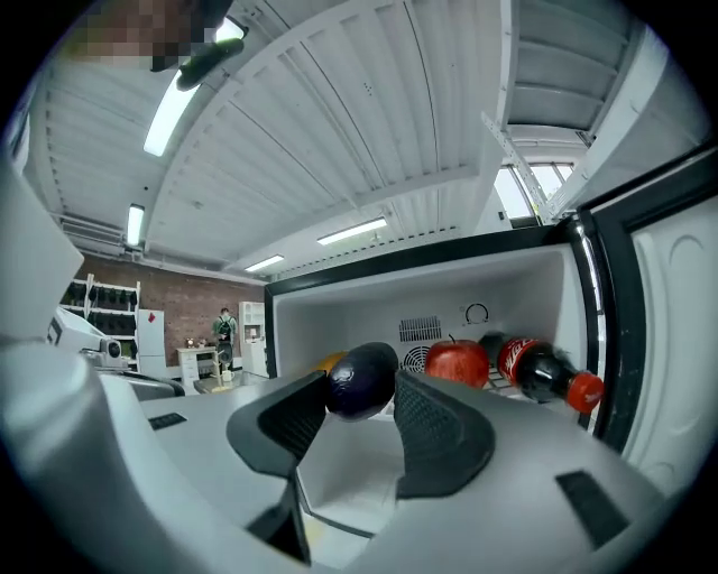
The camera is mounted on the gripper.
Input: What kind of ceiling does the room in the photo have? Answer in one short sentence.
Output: The room has a white, ribbed ceiling with long strip lights.
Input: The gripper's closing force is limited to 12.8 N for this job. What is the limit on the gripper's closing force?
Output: 12.8 N
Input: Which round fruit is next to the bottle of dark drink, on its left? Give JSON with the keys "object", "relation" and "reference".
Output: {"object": "apple", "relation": "next to", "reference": "bottle"}
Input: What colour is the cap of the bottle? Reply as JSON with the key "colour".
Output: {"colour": "red"}
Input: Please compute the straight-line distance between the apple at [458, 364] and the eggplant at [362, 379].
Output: Best guess: 0.12 m.
